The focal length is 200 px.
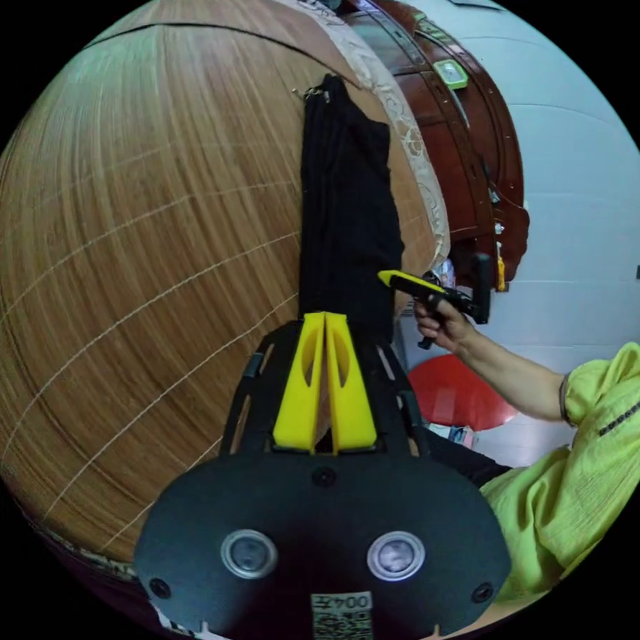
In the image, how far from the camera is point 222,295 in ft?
0.593

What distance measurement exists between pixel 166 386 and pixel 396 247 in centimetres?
48.9

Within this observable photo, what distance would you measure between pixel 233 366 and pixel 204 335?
43 mm

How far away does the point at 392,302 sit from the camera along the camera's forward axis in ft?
1.352

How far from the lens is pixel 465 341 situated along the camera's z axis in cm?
32.7

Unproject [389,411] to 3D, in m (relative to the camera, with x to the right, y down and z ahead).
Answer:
(0.026, 0.035, 0.069)

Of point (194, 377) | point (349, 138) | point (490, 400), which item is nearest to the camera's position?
point (194, 377)

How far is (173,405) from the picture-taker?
14.3cm

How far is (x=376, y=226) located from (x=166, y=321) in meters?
0.394

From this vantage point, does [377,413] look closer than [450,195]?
Yes

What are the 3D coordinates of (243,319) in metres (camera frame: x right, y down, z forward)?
(-0.078, 0.000, 0.198)

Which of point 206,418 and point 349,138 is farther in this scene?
point 349,138

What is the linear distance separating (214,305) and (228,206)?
106 millimetres

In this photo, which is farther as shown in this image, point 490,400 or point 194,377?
point 490,400

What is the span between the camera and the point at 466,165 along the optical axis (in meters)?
0.693

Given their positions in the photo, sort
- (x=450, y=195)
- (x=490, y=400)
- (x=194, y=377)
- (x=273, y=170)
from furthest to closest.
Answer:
(x=490, y=400), (x=450, y=195), (x=273, y=170), (x=194, y=377)

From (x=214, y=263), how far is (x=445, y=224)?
111.5cm

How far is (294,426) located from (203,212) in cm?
19.9

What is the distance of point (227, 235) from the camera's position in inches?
7.20

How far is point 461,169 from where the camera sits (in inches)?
28.21

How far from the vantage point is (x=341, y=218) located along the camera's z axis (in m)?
0.307

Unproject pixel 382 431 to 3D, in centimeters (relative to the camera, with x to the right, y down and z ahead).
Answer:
(2.2, 3.9, 6.3)

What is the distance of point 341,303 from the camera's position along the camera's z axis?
0.310 metres
